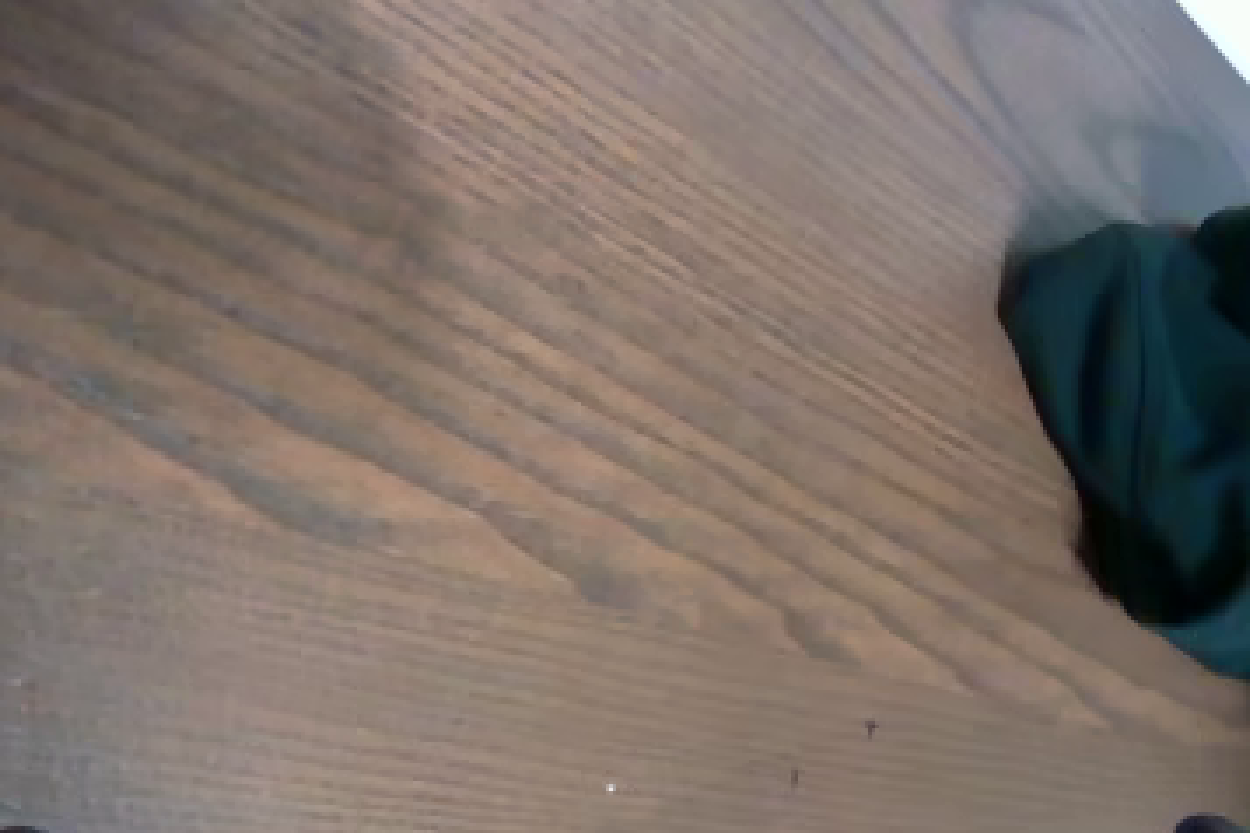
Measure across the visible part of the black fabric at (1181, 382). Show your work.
Physical size ~ 16.9 cm
Edges: (1172, 639), (1187, 237)
Size in the image = sqrt((1187 - 1172)**2 + (639 - 237)**2) = 402 px
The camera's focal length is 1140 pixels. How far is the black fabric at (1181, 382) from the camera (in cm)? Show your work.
Distance from the camera = focal length * physical size / size in the image = 1140 * 16.9 / 402 = 47.9 cm
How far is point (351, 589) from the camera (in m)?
0.25
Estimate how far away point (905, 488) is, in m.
0.39
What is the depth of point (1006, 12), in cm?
44.3
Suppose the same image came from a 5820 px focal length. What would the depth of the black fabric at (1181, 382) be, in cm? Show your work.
Distance from the camera = focal length * physical size / size in the image = 5820 * 16.9 / 402 = 244.7 cm
